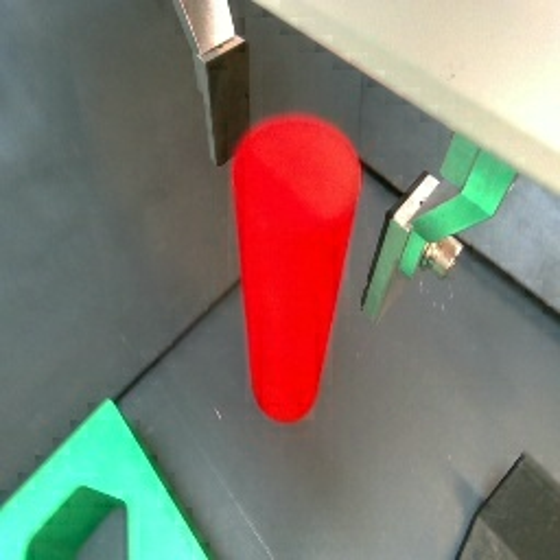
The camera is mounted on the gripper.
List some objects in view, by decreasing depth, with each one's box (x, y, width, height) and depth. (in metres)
green plastic block: [0, 400, 208, 160], 0.180 m
red cylinder: [232, 114, 129, 308], 0.128 m

